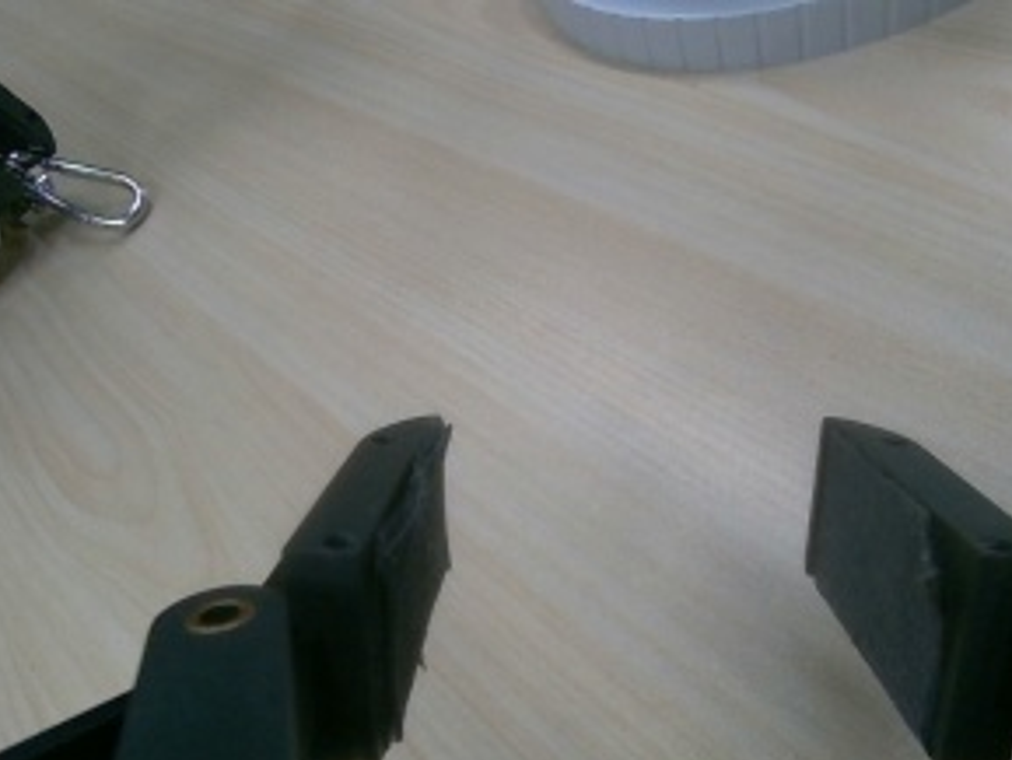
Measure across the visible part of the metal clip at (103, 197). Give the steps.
Physical size ≈ 4.2 cm
Endpoints: (22, 179), (148, 208)
Apparent size = sqrt((148 - 22)^2 + (208 - 179)^2) = 129 px
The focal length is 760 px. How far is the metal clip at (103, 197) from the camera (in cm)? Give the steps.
Depth = focal length * physical size / apparent size = 760 * 4.2 / 129 = 24.7 cm
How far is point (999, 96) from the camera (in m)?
0.171
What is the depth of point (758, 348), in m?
0.160
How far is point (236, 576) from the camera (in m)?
0.175
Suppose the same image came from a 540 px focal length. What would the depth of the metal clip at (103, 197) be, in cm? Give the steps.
Depth = focal length * physical size / apparent size = 540 * 4.2 / 129 = 17.6 cm
